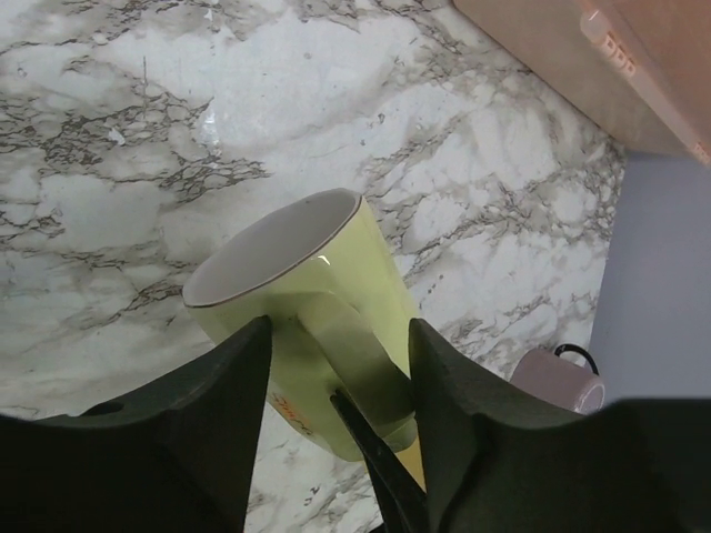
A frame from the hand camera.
Tell me how far into the scene pixel (30, 141) sits, measured from the camera. Answer in millimetres. Answer: Roughly 211 millimetres.
Compute the depth of pixel (509, 261) in camera coordinates. Answer in millimetres. Answer: Roughly 495 millimetres.
Quick one: depth of pixel (216, 420)? Answer in millimetres. Answer: Roughly 88 millimetres.
